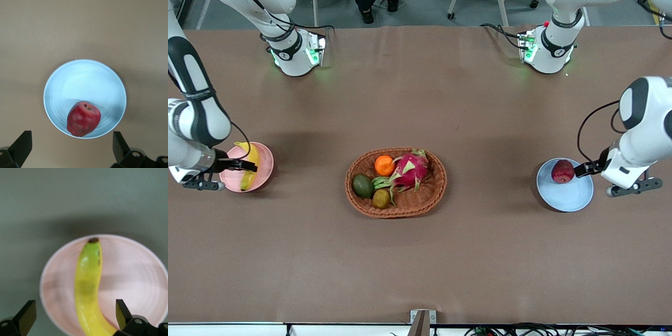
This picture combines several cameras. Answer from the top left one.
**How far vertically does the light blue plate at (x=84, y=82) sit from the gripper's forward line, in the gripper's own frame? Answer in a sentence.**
To bring the jaws onto the light blue plate at (x=84, y=82) vertically in the wrist view, the gripper should travel 58 mm up.

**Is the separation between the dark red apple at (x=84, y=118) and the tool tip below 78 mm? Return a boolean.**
False

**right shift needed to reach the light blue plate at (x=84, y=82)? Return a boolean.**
True

